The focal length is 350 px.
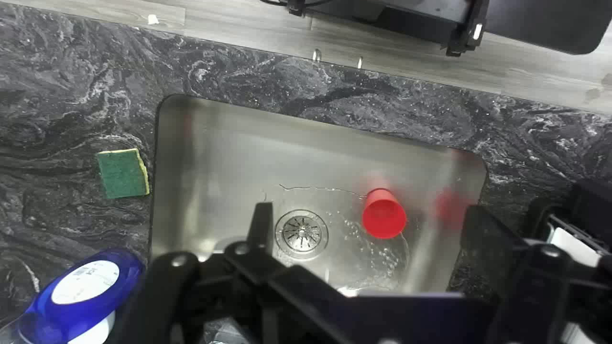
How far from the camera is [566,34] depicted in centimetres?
48.7

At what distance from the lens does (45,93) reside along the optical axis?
56.5 cm

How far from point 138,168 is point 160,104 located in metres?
0.114

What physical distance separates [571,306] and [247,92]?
1.565 ft

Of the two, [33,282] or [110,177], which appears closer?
[110,177]

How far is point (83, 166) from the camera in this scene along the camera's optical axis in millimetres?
593

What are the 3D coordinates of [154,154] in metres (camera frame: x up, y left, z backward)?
(0.031, 0.247, -0.573)

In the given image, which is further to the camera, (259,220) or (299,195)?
(299,195)

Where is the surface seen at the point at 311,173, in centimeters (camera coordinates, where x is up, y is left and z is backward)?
(0.1, -1.0, -70.3)

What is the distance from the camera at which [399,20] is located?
3.703ft

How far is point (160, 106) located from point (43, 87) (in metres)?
0.195

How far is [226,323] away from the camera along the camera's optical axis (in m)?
0.662

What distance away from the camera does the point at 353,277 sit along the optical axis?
0.761 metres

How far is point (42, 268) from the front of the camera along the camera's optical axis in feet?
2.206

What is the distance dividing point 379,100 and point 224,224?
432 millimetres

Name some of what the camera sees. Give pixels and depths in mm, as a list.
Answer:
- table [58,100]: 565 mm
- metal sink [262,153]: 701 mm
- drain [302,232]: 747 mm
- green sponge [124,174]: 579 mm
- blue bottle [83,289]: 519 mm
- red cup [384,220]: 634 mm

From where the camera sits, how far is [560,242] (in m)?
0.456

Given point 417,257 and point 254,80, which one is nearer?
point 254,80
